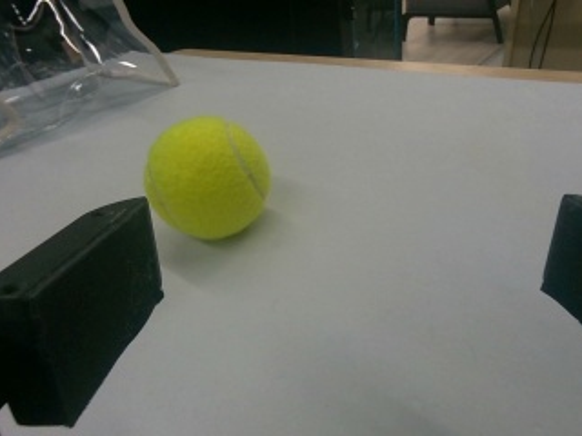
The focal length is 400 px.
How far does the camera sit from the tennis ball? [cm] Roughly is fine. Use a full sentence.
The tennis ball appears at a camera distance of 19 cm.
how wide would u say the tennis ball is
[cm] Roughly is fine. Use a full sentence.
The tennis ball is roughly 6 cm across.
